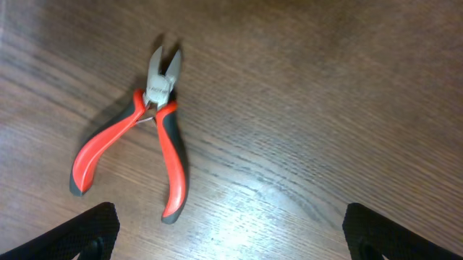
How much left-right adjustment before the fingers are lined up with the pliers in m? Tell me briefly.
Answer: Roughly 0.040m to the left for the pliers.
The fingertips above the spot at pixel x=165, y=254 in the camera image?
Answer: Yes.
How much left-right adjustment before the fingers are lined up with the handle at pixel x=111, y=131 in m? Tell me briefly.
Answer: Roughly 0.067m to the left for the handle at pixel x=111, y=131.
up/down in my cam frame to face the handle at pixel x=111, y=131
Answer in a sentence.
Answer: Move the hand up.
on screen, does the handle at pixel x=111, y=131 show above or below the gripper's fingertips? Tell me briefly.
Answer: In the image, the handle at pixel x=111, y=131 is above the gripper's fingertips.
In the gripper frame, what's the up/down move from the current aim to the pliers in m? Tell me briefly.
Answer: Roughly 0.034m up.
